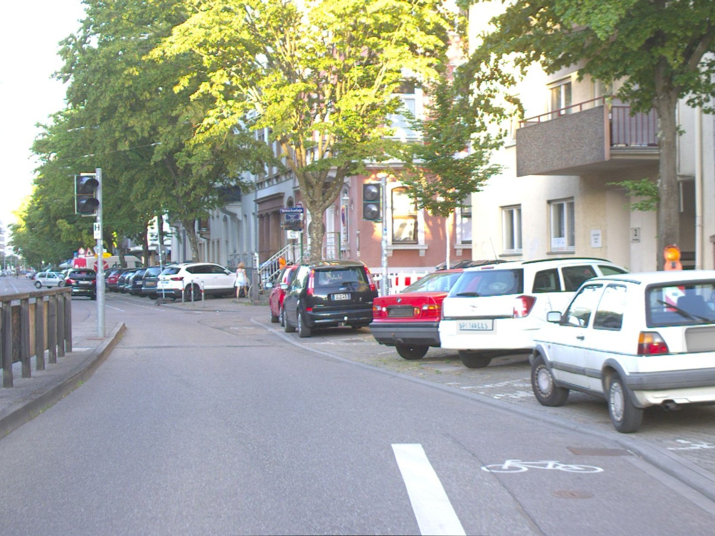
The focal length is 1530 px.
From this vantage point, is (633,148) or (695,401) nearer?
(695,401)

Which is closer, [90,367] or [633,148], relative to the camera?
[90,367]

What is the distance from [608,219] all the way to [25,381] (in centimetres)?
1871

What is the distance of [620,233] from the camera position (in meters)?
33.1

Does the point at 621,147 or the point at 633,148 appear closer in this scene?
the point at 621,147

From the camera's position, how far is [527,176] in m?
39.1

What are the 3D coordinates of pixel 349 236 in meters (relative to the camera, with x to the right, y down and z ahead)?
(-0.29, -1.08, 53.72)

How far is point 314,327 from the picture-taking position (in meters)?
32.1

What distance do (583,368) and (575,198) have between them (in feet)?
68.4

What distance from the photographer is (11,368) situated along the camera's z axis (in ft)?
55.8

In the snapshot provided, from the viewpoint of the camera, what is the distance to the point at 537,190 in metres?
38.3

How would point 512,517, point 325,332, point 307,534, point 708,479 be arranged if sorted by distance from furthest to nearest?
1. point 325,332
2. point 708,479
3. point 512,517
4. point 307,534

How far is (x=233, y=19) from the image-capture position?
39.0 m

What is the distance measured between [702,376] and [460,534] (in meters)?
5.18

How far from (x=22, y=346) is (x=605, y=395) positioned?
22.3ft

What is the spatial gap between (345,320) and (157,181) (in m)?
36.5

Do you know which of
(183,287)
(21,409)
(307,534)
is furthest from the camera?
(183,287)

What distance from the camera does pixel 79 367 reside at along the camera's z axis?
71.1ft

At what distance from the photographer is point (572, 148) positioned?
3164 cm

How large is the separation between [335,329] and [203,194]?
36.8 m

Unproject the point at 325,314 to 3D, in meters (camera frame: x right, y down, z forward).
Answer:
(-0.66, 0.96, 31.68)

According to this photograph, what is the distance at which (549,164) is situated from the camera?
109ft

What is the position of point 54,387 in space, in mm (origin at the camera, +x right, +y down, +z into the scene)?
(-3515, 1381, 17749)
